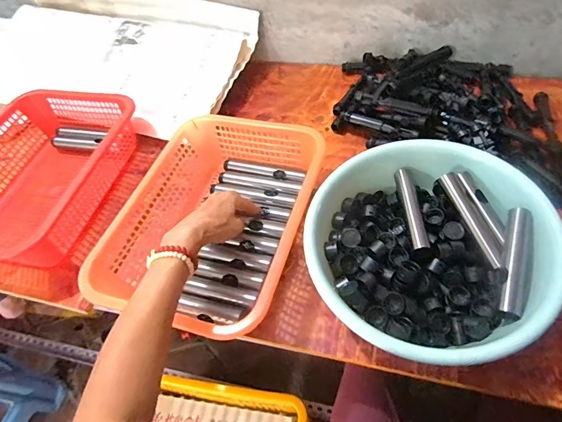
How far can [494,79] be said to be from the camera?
69.8 cm

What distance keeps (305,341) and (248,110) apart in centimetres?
48.0

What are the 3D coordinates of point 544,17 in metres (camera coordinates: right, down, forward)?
(0.464, -0.341, 0.638)

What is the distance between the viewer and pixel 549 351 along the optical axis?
43.8 cm

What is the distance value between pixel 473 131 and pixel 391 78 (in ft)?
0.597

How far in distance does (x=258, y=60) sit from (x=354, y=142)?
34.4cm

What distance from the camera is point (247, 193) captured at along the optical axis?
63.0 centimetres

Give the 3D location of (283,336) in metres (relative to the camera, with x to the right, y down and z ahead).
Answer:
(0.005, 0.166, 0.510)

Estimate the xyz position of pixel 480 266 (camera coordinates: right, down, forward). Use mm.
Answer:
(259, 73, 479)

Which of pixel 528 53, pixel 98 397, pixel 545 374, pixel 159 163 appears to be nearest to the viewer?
pixel 98 397

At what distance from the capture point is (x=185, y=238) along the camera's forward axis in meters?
0.433

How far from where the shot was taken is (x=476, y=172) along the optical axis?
20.13 inches

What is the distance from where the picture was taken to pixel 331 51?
32.04 inches

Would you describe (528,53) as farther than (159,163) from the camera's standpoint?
Yes

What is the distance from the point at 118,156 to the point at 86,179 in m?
0.081

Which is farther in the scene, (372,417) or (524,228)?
(372,417)

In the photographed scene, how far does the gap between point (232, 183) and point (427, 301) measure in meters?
0.360

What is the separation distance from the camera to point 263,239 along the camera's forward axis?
0.545 meters

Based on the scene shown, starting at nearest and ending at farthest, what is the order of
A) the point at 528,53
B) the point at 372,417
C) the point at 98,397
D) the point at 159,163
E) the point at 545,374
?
1. the point at 98,397
2. the point at 545,374
3. the point at 372,417
4. the point at 159,163
5. the point at 528,53

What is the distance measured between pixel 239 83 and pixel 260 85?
0.157 feet

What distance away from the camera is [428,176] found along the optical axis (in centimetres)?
55.8

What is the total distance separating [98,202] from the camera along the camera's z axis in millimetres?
679

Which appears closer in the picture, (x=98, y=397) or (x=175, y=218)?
(x=98, y=397)
